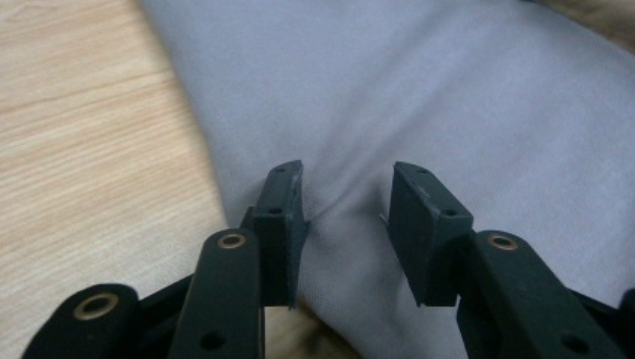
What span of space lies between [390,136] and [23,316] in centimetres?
12.6

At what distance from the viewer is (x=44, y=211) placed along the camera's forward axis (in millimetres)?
108

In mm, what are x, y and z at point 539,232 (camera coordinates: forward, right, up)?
(100, 69, -16)

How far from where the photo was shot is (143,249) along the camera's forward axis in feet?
0.341

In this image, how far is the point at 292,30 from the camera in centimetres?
15.1

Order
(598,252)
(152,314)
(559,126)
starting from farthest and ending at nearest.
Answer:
1. (559,126)
2. (598,252)
3. (152,314)

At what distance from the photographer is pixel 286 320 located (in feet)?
0.283

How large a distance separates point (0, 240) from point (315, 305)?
10.2cm

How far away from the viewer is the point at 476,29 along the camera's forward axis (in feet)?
0.546

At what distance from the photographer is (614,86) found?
5.86 inches

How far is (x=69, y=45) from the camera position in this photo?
149mm

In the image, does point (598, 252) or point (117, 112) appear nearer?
point (598, 252)

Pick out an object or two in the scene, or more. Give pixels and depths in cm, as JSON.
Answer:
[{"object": "grey cloth", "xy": [450, 90], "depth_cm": 13.8}]

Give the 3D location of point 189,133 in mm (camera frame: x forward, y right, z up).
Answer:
(126, -50, 18)

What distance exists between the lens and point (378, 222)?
0.324ft

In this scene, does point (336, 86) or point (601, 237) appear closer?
point (601, 237)

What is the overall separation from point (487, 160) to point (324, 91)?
0.216 ft

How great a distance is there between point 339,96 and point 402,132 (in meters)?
0.029
